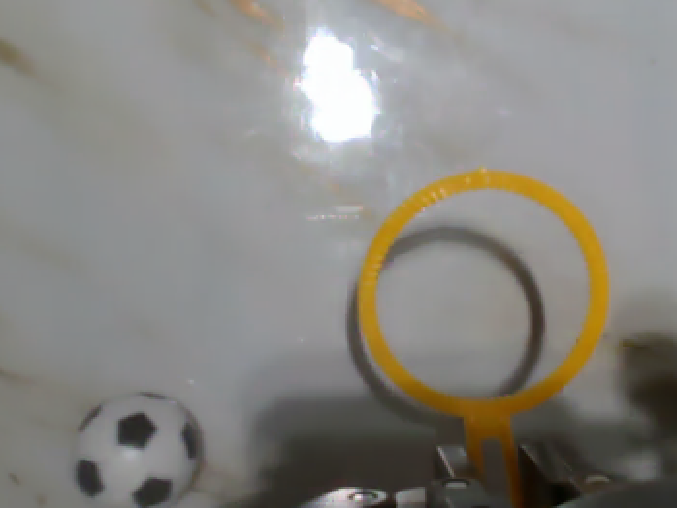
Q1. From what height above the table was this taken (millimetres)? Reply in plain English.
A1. The camera is at 269 mm.

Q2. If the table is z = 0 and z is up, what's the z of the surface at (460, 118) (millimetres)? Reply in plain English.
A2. It's 0 mm up.

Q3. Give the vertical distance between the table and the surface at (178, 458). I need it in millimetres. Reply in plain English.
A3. Its height is 28 mm.

